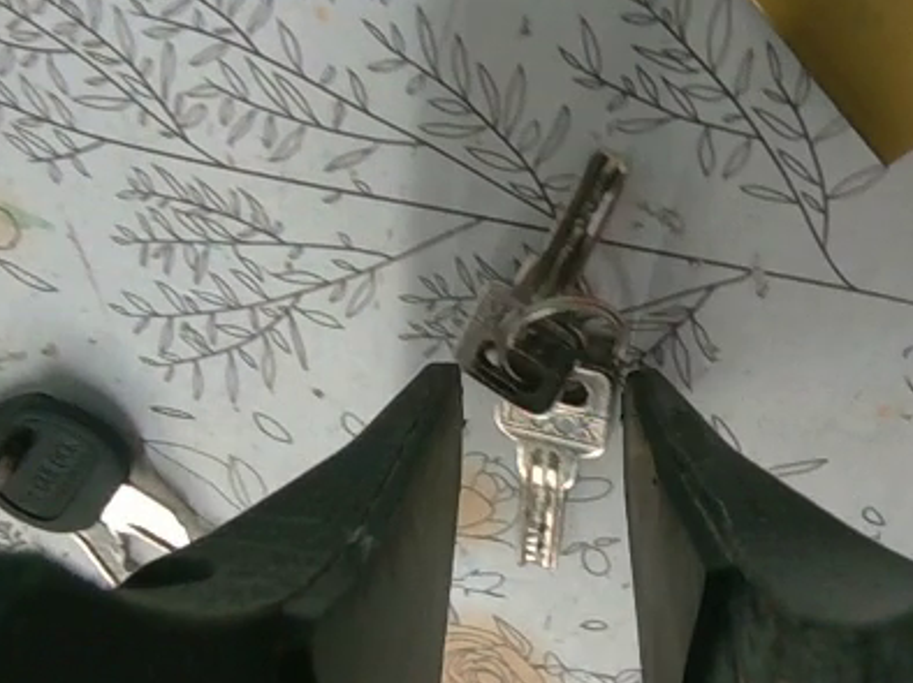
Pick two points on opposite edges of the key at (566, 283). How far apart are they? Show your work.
Actual size ≈ 1.7 cm
Edges: (534, 258), (622, 329)
Size in pixels = sqrt((622 - 534)^2 + (329 - 258)^2) = 113 px
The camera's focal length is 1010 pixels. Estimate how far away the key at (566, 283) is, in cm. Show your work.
Depth = focal length * actual size / size in pixels = 1010 * 1.7 / 113 = 15.2 cm
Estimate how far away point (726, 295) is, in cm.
14.4
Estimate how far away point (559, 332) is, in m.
0.145
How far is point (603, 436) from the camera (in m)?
0.153
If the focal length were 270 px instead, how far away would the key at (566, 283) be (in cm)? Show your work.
Depth = focal length * actual size / size in pixels = 270 * 1.7 / 113 = 4.1 cm
